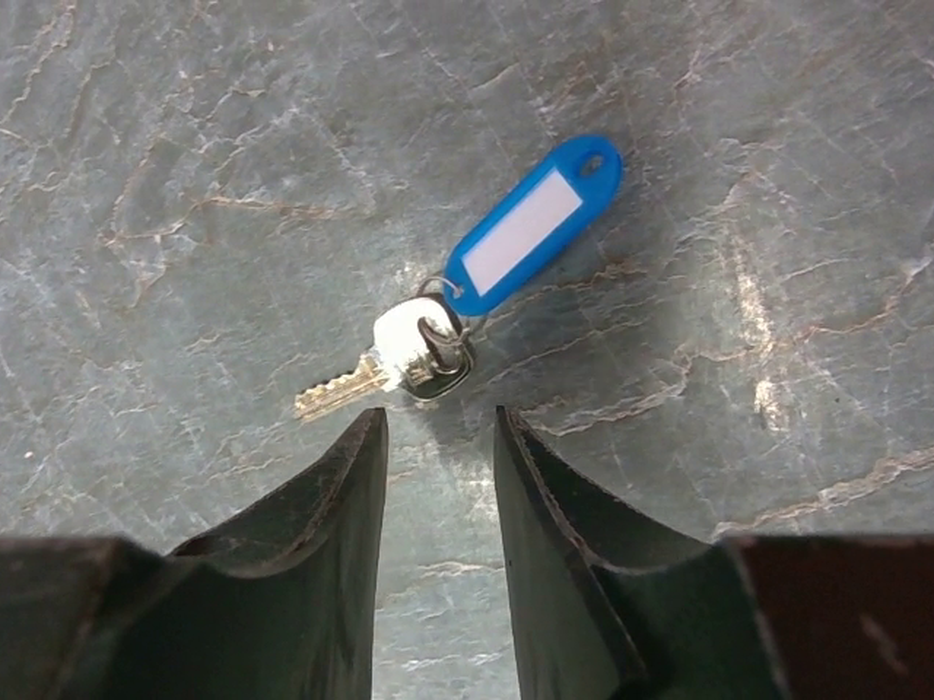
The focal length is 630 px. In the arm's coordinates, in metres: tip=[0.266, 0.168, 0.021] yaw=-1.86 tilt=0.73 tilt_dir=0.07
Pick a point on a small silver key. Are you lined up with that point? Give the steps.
Small silver key: at (418, 358)
Going straight down, the gripper lands at: (453, 411)
Gap right in the picture ≈ -0.008 m
Gap up in the picture ≈ 0.014 m
Picture right, in the arm's axes = (cos(yaw), sin(yaw)) = (cos(-1.86), sin(-1.86)) = (-0.285, -0.958)
Picture up, in the arm's axes = (-sin(yaw), cos(yaw)) = (0.958, -0.285)
Move = gap right × picture right + gap up × picture up = -0.008 × (-0.285, -0.958) + 0.014 × (0.958, -0.285) = (0.016, 0.004) m
New position = tip + move = (0.266, 0.168) + (0.016, 0.004) = (0.282, 0.172) m
Distance to move = √(0.016² + 0.004²) = 0.016 m
Lined up (within 0.02 m)? 0.016 < 0.02, so yes
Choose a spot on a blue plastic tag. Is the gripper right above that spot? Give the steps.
Blue plastic tag: at (547, 210)
Going straight down, the gripper lands at: (453, 411)
Gap right in the picture ≈ 0.025 m
Gap up in the picture ≈ 0.049 m
Picture right, in the arm's axes = (cos(yaw), sin(yaw)) = (cos(-1.86), sin(-1.86)) = (-0.285, -0.958)
Picture up, in the arm's axes = (-sin(yaw), cos(yaw)) = (0.958, -0.285)
Move = gap right × picture right + gap up × picture up = 0.025 × (-0.285, -0.958) + 0.049 × (0.958, -0.285) = (0.040, -0.038) m
New position = tip + move = (0.266, 0.168) + (0.040, -0.038) = (0.306, 0.130) m
Distance to move = √(0.040² + (-0.038)²) = 0.055 m
Lined up (within 0.02 m)? 0.055 ≥ 0.02, so no
